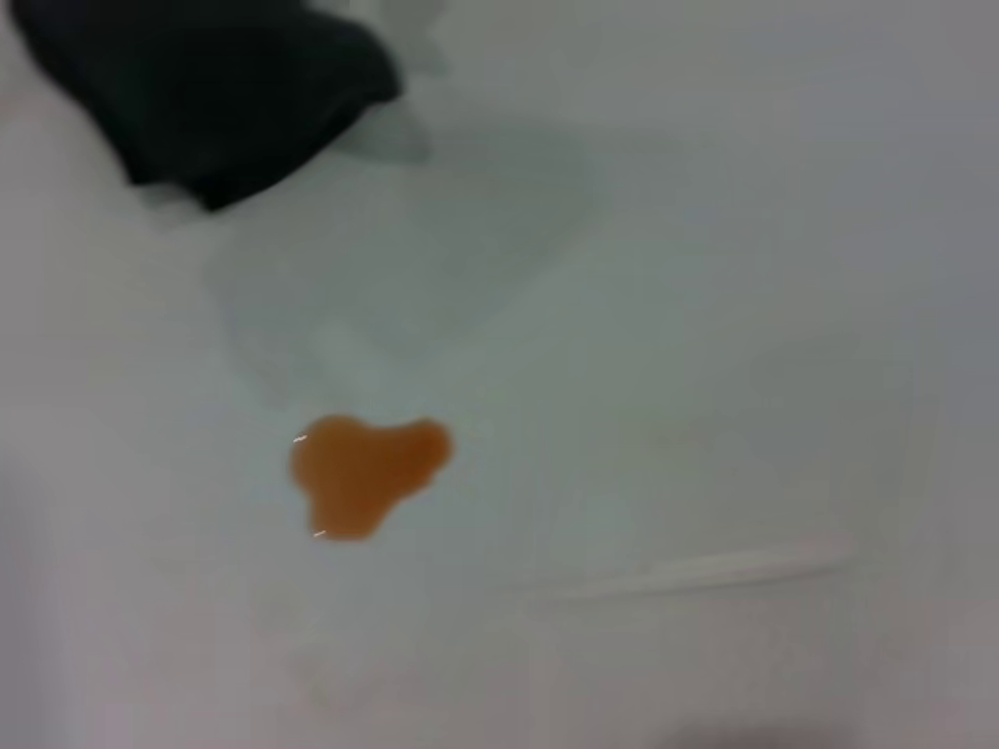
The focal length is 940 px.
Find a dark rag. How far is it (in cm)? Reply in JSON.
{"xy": [203, 77], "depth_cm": 28.8}
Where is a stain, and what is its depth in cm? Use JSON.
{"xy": [367, 468], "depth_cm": 26.6}
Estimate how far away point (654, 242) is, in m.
0.31
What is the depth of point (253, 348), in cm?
27.7
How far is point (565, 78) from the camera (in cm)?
32.8
